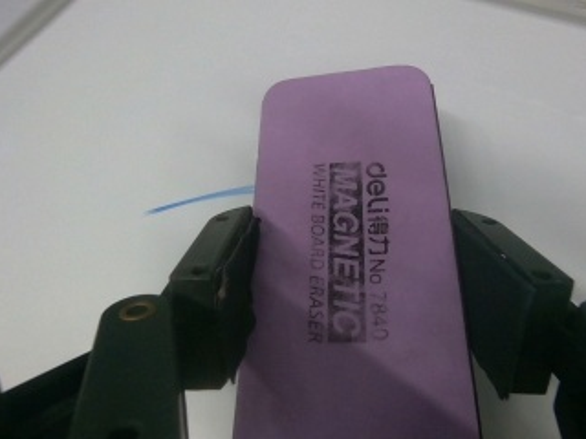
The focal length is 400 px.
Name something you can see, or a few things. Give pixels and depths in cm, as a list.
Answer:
- short blue stroke (198, 198): 14.7 cm
- purple eraser (354, 275): 8.1 cm

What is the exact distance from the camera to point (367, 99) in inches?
3.80

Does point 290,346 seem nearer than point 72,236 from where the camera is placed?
Yes

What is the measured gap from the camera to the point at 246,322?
0.08 m

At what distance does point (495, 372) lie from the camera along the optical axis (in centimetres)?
7.2

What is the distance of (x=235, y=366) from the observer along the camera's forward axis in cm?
7.7

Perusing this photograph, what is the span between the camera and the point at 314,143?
0.311ft

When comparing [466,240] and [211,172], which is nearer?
[466,240]

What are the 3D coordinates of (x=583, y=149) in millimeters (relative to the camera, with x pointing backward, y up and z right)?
(-122, 23, 93)

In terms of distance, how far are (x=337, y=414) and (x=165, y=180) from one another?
11.1 centimetres

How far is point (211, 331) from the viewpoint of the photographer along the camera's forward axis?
7.0cm

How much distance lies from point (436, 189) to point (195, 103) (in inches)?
4.61

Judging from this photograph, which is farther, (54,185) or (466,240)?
(54,185)

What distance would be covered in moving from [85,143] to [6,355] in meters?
0.09

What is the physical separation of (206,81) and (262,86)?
27 mm

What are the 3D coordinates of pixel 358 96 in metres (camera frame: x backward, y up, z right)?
(-0.097, 0.031, 0.016)

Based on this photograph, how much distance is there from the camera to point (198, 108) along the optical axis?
16.5 centimetres

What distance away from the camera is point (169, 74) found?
0.18 m
